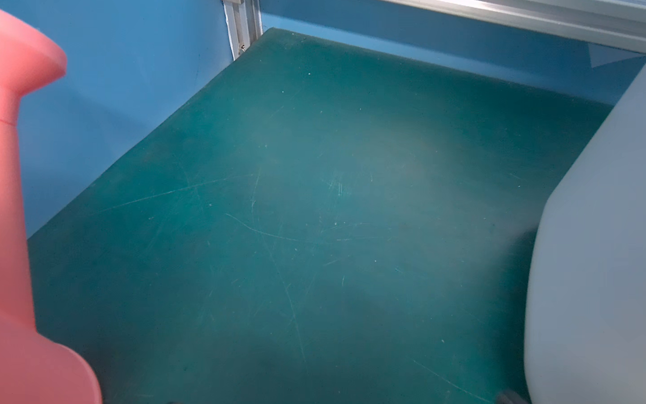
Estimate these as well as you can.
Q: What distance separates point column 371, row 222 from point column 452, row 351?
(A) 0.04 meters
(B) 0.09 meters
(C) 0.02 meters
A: B
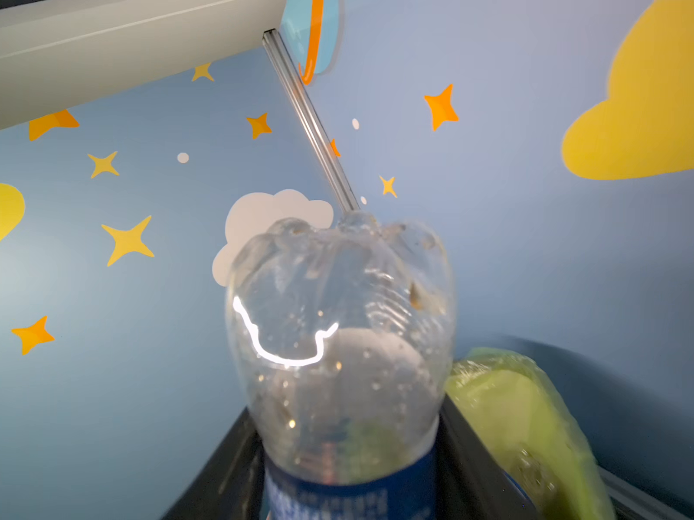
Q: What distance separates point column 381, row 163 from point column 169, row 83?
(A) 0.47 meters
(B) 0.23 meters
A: A
